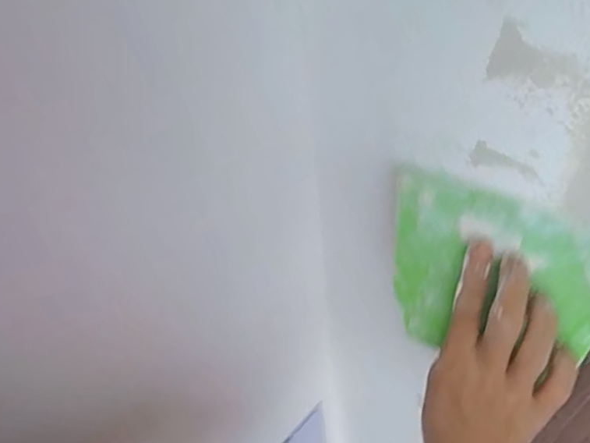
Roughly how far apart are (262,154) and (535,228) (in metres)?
0.273

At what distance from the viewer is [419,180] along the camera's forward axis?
1.228ft

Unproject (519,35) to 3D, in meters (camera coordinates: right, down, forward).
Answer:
(0.125, -0.104, 0.268)

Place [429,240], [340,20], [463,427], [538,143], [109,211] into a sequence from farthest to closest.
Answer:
1. [109,211]
2. [340,20]
3. [429,240]
4. [463,427]
5. [538,143]

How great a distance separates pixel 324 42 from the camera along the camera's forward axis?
1.428 feet

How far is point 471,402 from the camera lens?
342 millimetres

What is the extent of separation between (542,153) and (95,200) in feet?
1.207

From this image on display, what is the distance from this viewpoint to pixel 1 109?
327 mm

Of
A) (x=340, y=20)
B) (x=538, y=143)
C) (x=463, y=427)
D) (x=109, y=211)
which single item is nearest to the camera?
(x=538, y=143)

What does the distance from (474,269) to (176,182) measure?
0.288 m

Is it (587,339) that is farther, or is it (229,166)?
(229,166)

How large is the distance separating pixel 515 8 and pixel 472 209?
145 millimetres

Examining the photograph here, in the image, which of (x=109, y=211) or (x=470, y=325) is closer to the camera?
(x=470, y=325)

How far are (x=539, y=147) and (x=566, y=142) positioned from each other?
0.017 m

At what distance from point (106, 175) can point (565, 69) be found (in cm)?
36.2

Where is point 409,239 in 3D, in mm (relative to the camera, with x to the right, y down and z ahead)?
(92, 14, 390)

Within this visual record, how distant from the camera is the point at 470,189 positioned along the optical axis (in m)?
0.356

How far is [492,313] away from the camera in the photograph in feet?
1.067

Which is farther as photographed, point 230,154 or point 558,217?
point 230,154

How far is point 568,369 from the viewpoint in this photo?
31.3cm

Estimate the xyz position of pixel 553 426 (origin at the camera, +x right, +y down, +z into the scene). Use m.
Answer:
(0.221, 0.175, 0.409)

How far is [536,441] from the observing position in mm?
442

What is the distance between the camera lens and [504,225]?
34.6cm
